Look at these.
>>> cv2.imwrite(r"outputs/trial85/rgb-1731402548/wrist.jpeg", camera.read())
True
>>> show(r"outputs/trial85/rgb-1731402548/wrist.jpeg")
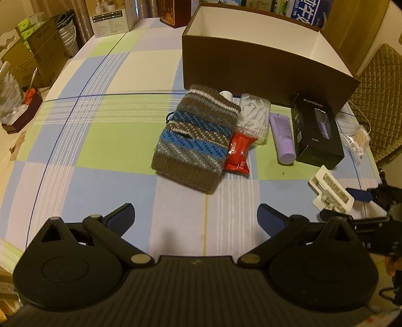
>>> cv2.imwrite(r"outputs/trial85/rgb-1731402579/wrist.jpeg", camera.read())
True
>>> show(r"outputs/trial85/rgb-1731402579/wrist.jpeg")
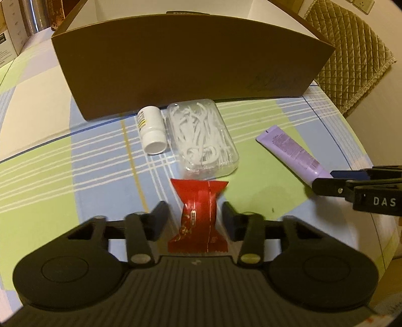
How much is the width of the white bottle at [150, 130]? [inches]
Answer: 1.1 inches
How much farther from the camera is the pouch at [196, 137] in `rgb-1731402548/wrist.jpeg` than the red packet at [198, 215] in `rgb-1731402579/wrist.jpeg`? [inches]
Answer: 4.2 inches
